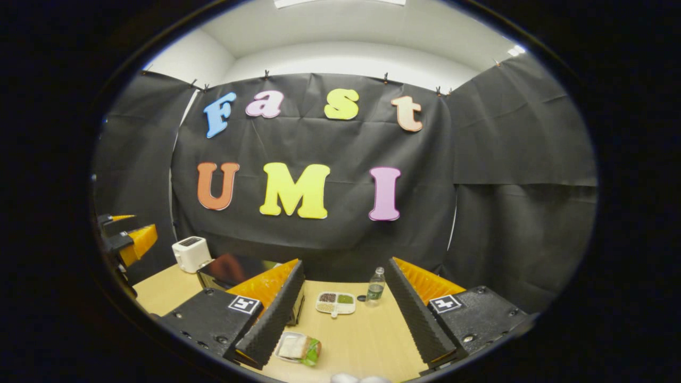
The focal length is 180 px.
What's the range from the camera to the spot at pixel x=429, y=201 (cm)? About 84.8 cm
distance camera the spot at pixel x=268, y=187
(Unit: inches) About 32.0 in
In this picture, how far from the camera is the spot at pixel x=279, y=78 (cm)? About 80.9 cm
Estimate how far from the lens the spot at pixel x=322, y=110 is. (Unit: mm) About 831 mm
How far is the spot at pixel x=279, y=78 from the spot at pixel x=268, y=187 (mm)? About 811 mm
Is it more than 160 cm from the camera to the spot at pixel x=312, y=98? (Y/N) N
